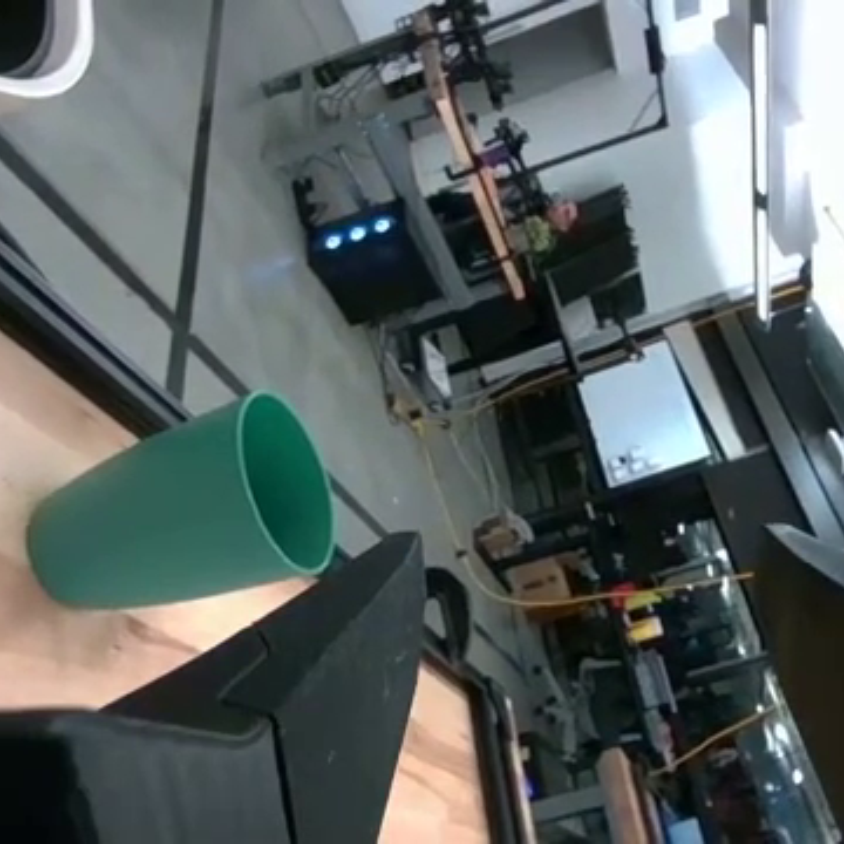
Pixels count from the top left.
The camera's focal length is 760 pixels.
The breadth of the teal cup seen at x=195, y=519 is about 7 cm.
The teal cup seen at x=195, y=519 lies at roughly 28 cm from the camera.
